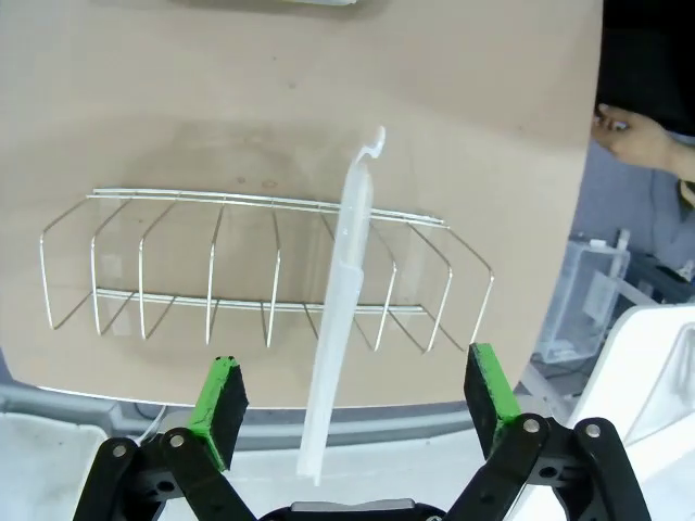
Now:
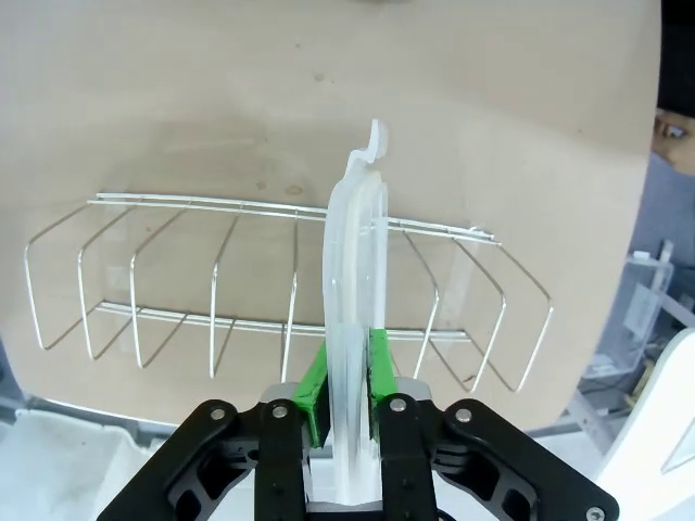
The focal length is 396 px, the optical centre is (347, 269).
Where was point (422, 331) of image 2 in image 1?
[383, 305]
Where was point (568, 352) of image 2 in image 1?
[518, 324]
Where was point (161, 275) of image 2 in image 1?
[153, 261]
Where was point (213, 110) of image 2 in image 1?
[201, 114]
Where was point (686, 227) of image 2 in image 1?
[643, 216]
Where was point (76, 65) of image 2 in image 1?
[76, 72]
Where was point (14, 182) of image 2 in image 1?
[15, 180]
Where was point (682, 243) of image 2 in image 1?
[638, 231]
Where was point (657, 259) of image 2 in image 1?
[614, 247]
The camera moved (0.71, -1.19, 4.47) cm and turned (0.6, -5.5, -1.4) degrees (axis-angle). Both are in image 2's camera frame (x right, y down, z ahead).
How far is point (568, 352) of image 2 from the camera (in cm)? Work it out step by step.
In image 1: (518, 324)
Lens distortion: too large to triangulate
Depth ≈ 35.0 cm
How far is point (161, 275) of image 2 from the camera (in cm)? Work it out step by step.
In image 1: (153, 261)
Lens distortion: too large to triangulate
Depth ≈ 27.3 cm
